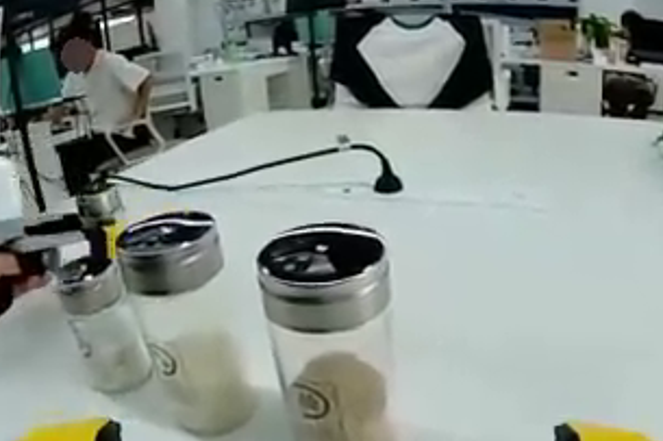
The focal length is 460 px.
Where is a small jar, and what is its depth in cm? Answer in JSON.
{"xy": [324, 272], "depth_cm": 16.8}
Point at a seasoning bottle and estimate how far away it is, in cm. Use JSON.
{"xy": [92, 294], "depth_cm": 24.5}
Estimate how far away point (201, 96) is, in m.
3.45
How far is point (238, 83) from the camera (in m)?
3.33
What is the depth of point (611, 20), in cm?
376.7
